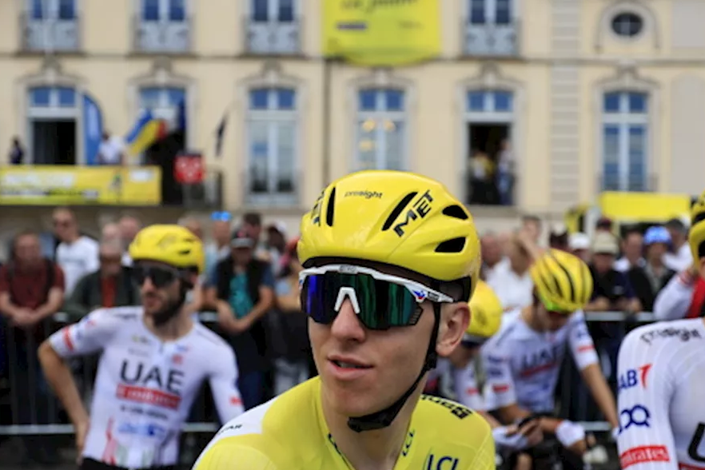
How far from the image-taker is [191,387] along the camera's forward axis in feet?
17.8

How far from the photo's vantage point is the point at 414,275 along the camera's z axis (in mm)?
2319

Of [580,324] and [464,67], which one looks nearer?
[580,324]

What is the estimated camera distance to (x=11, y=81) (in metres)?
32.2

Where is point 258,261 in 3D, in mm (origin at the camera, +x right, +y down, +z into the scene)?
(-829, 237, 10694)

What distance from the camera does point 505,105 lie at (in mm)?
32198

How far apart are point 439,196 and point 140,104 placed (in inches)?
1198

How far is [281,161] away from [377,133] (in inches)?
105

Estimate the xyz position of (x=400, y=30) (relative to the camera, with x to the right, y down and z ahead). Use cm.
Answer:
(97, -410, 2441)

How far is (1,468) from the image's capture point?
10051 millimetres

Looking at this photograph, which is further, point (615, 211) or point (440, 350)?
point (615, 211)

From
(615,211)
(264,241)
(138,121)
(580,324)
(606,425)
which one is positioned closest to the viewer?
(580,324)

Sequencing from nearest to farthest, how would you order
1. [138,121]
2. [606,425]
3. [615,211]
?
1. [606,425]
2. [615,211]
3. [138,121]

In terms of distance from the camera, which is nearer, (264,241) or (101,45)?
(264,241)

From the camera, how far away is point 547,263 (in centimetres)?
595

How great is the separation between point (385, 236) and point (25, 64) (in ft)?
103

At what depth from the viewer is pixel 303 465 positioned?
2361 mm

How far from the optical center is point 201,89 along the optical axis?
105ft

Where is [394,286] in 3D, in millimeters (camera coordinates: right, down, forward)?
(79, 98, 2286)

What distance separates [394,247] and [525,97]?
30213 millimetres

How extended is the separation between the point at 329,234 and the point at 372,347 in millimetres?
229

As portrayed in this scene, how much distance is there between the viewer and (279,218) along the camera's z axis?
1223 inches

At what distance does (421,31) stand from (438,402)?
22034mm
